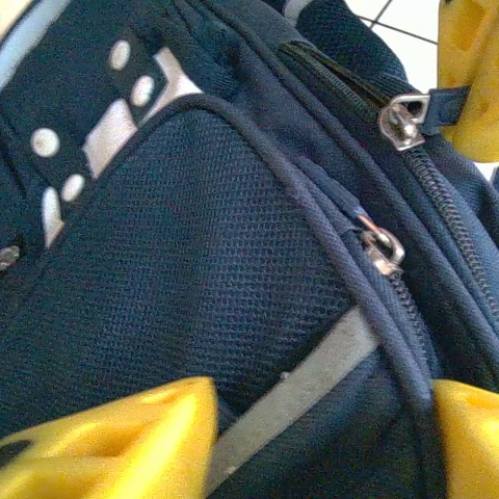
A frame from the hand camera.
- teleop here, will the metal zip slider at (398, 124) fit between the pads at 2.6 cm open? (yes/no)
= yes
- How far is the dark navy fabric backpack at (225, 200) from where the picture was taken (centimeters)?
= 11.4
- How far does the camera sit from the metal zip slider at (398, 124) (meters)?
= 0.105
